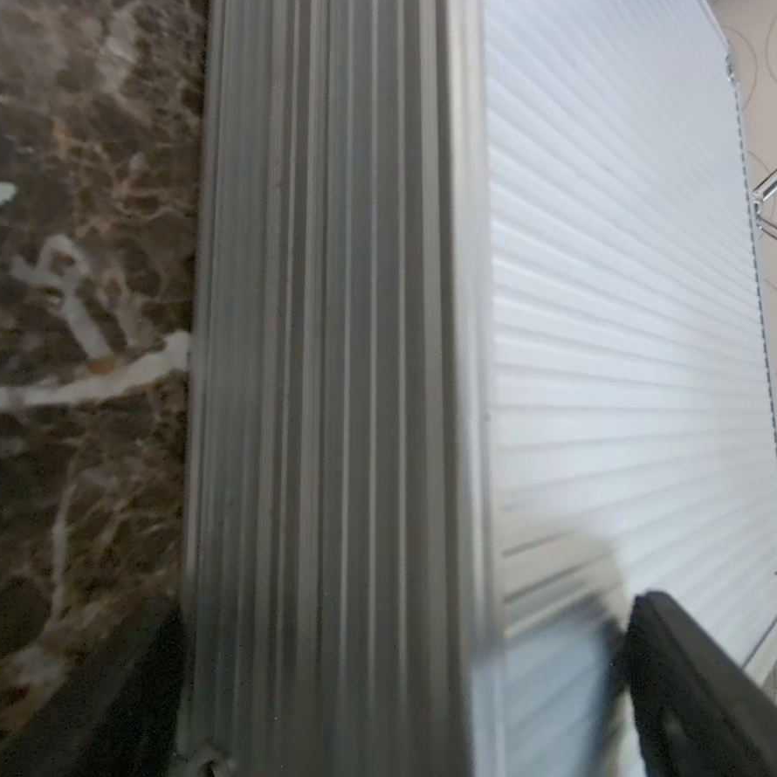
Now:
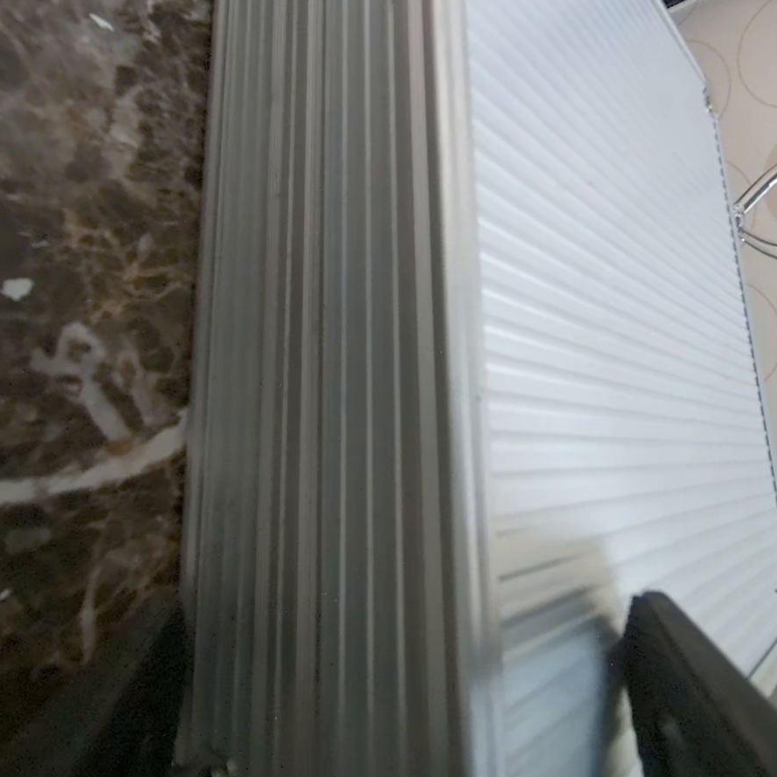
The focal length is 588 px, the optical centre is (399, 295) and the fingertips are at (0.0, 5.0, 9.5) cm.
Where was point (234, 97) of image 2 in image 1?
[235, 36]
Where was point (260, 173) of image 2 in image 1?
[262, 121]
